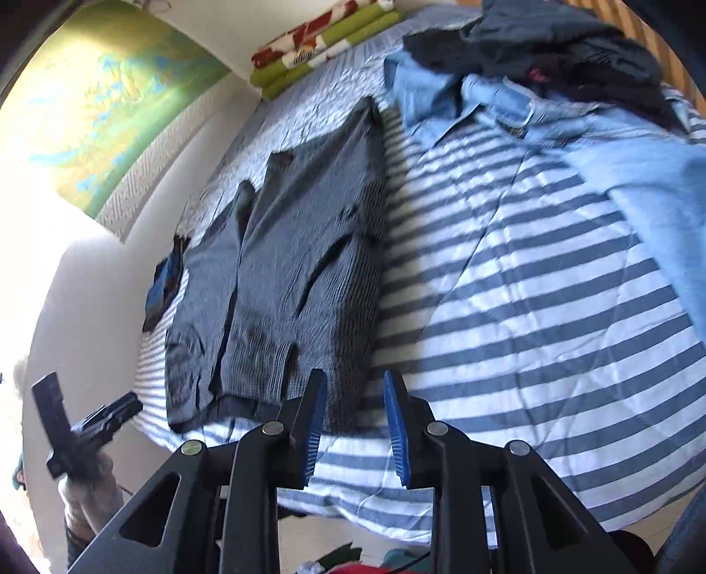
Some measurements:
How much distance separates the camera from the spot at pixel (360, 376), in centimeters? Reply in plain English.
It's about 19.2 centimetres away.
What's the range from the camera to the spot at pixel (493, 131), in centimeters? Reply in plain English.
Roughly 20.9 centimetres.
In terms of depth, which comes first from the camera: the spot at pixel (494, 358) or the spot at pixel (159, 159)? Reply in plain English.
I'd say the spot at pixel (494, 358).
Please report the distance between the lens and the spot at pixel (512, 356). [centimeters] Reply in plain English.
Approximately 14.6 centimetres.
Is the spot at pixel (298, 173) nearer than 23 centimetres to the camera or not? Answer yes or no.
no
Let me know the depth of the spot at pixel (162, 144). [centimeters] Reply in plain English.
83.1 centimetres or so.
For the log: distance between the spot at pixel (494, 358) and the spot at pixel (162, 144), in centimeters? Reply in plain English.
Estimated: 137.9 centimetres.
